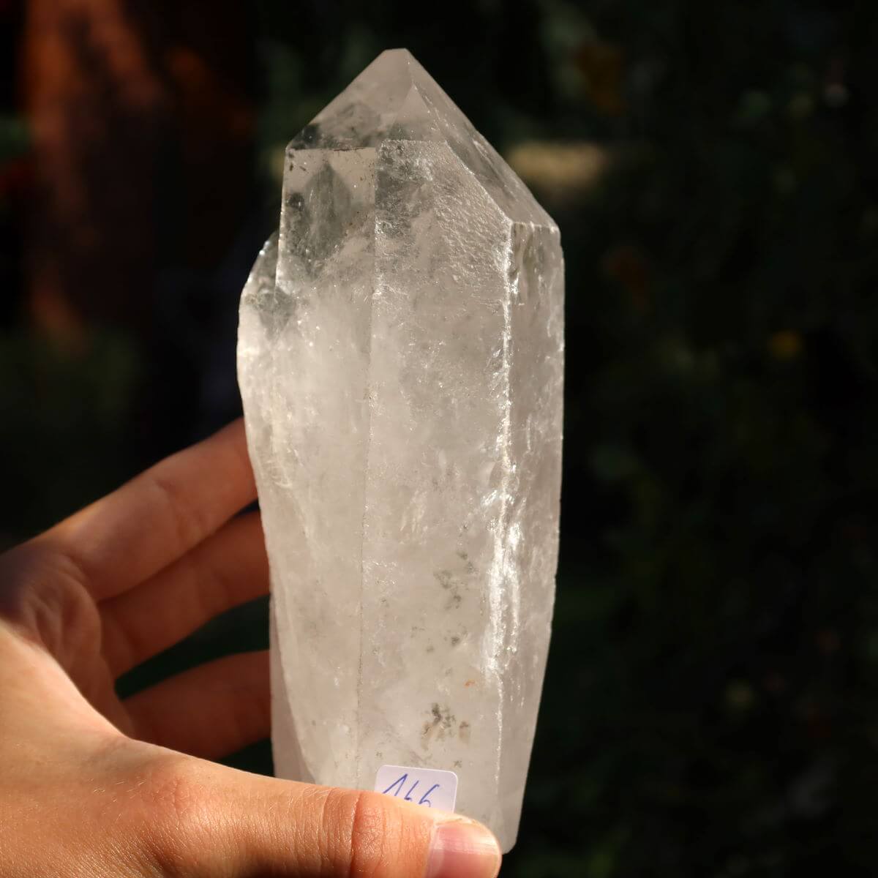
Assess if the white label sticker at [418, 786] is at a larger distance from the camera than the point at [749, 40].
No.
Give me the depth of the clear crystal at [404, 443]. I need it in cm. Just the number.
30.4
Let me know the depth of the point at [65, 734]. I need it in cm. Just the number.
28.7
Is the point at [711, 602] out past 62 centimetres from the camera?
No.
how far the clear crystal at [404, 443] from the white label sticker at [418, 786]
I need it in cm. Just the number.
6.5
